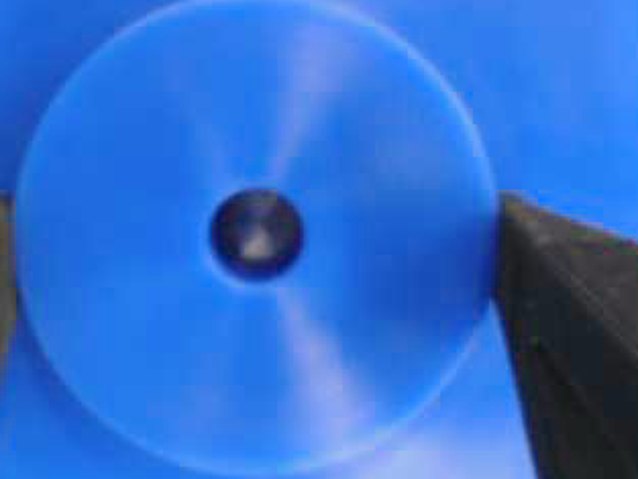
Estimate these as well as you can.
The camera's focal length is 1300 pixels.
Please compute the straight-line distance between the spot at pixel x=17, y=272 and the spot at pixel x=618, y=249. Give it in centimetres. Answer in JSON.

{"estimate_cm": 7.6}

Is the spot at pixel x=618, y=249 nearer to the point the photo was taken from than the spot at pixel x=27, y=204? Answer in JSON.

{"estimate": true}

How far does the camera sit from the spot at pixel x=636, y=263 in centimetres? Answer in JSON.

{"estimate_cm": 13.1}

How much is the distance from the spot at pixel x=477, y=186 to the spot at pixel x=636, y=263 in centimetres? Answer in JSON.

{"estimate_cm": 3.9}

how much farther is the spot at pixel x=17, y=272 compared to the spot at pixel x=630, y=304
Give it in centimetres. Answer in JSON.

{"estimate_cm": 4.6}

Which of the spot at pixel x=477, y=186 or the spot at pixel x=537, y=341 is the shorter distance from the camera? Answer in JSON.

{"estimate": "spot at pixel x=537, y=341"}

